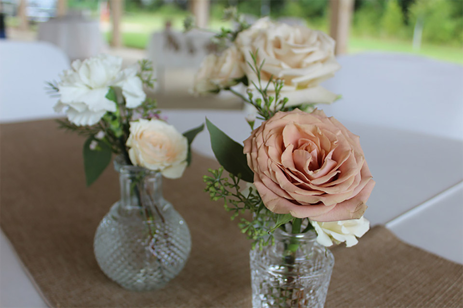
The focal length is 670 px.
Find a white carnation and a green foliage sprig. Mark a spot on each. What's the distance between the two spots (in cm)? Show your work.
White carnation: at (96, 88), depth ≈ 53.5 cm
Green foliage sprig: at (250, 205), depth ≈ 48.4 cm
Offset in the image plane ≈ 15.0 cm
Depth offset = 53.5 - 48.4 = 5.1 cm
Straight-line distance = √(offset in the image plane² + depth offset²) = √(15.0² + 5.1²) = 15.8 cm
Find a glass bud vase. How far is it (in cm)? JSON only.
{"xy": [142, 233], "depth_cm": 56.7}
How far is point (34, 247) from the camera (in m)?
0.637
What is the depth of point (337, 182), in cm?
42.6
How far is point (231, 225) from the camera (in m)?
0.688
